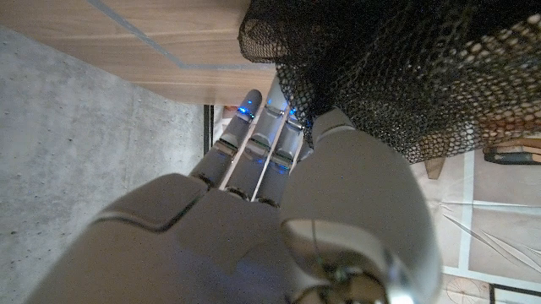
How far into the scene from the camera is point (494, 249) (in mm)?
437

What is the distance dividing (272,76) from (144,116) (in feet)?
1.332

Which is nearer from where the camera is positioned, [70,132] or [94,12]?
[94,12]

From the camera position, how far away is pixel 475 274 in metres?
0.445

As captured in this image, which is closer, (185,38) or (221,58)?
(185,38)

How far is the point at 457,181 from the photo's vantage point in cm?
46.0

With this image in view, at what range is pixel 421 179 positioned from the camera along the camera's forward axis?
1.577ft

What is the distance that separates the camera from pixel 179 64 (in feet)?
1.143

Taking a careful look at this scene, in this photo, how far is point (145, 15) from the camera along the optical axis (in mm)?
225

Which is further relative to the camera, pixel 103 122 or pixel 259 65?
pixel 103 122

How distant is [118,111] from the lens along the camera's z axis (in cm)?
46.1

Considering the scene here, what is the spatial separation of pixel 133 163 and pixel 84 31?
31.9 centimetres

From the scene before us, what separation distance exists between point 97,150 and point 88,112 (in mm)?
78

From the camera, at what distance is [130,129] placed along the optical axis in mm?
495

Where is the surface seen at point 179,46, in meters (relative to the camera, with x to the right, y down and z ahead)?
(-0.143, -0.157, 0.284)

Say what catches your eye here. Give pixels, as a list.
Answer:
- netting (406,76)

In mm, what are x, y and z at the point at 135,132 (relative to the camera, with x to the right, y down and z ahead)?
(-375, -66, 509)

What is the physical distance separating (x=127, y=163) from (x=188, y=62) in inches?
13.00
